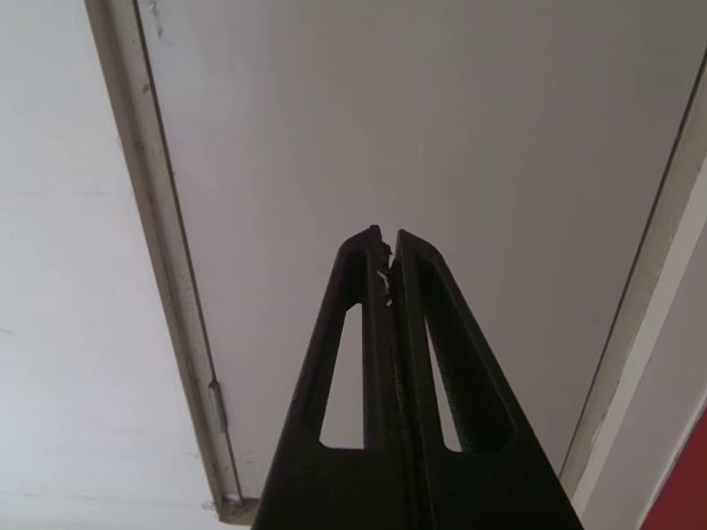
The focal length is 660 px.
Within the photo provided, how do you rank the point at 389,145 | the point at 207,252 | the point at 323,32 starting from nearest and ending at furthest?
the point at 323,32 < the point at 389,145 < the point at 207,252

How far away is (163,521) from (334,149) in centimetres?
76.2

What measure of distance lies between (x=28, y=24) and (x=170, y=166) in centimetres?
18.3

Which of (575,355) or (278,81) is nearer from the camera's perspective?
(278,81)

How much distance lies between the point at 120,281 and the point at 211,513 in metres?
0.502

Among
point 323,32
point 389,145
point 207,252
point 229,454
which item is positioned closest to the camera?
point 323,32

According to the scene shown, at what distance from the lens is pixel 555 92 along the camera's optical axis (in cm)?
61.2

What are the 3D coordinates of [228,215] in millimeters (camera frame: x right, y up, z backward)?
(-137, 55, -719)

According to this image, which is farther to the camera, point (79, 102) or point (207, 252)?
point (207, 252)

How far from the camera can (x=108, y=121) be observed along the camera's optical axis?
0.621m

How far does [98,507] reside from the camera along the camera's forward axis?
3.530 feet

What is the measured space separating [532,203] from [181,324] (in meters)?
0.445

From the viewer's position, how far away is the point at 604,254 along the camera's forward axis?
729 millimetres

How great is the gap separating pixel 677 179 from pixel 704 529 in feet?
1.455

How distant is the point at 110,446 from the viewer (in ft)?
3.155

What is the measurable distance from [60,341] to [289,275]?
1.031 feet

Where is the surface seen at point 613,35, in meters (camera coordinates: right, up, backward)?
(0.223, 0.198, -0.579)

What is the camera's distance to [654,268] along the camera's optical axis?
2.404 feet

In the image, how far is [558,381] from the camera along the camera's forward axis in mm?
863

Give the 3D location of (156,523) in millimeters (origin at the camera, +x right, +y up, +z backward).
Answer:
(-335, -440, -1099)

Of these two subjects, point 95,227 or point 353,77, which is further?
point 95,227

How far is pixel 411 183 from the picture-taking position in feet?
2.231

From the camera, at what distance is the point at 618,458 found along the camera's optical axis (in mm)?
905
